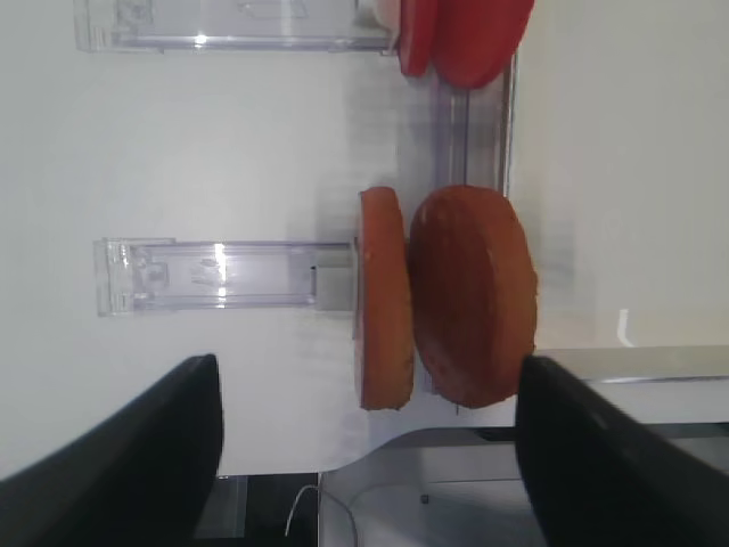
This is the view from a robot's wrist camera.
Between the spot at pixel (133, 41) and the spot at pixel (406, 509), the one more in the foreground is the spot at pixel (133, 41).
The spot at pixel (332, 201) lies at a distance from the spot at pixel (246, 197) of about 4.3 cm.
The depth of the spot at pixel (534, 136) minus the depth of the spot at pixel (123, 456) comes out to 21.2 cm.
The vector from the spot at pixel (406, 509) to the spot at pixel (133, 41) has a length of 48.9 cm.
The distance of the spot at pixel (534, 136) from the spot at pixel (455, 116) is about 4.3 cm.
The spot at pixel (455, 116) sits 28.4 cm from the camera.
